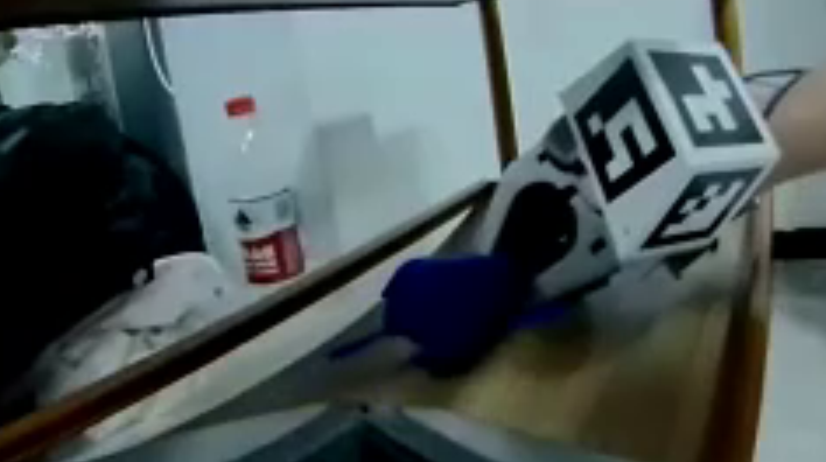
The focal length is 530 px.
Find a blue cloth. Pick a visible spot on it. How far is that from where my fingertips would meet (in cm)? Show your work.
Where the fingertips would meet: at (382, 399), depth ≈ 11.0 cm
Blue cloth: at (449, 306), depth ≈ 29.3 cm
Ahead = object depth - fingertip depth = 29.3 - 11.0 = 18.3 cm
Right of the fingertips ≈ 5.1 cm
Down from the fingertips ≈ 3.2 cm
Distance = sqrt(ahead^2 + right^2 + down^2) = sqrt(18.3^2 + 5.1^2 + 3.2^2) = 19.3 cm
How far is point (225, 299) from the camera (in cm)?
49.7
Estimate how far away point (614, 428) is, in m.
0.20
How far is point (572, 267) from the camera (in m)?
0.28
